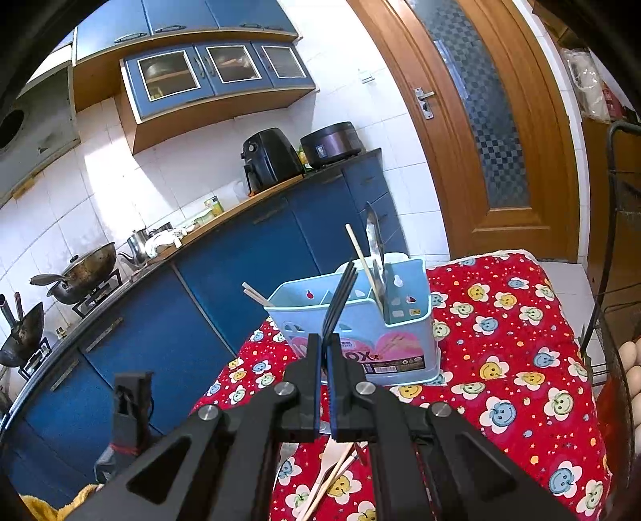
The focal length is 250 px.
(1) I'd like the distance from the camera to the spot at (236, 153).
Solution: 1226 millimeters
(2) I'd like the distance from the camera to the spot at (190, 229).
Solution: 702 millimeters
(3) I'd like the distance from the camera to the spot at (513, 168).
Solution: 867 millimeters
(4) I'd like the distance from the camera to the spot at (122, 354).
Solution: 480 millimeters
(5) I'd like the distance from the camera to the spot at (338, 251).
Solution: 1091 millimeters
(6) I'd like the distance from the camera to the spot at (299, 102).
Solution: 1370 millimeters
